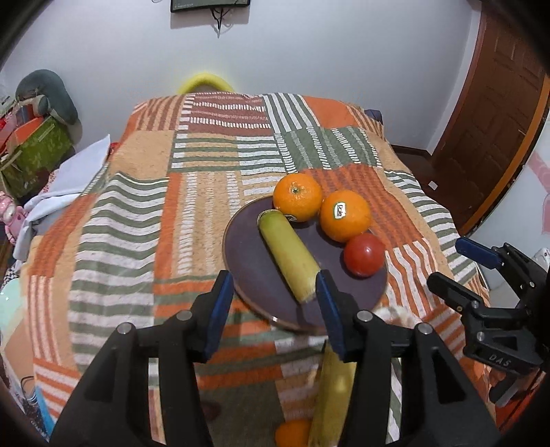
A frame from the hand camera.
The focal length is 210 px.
quick q: the point at [103, 218] farther from cam than the point at [127, 120]? (yes/no)
Answer: no
quick q: the point at [249, 301] farther from cam than the point at [416, 172]? (yes/no)
Answer: no
quick q: the point at [220, 311] farther from cam than the point at [367, 279]? (yes/no)
Answer: no
Under 90 millimetres from the camera, the point at [425, 286]? (yes/no)
Answer: no
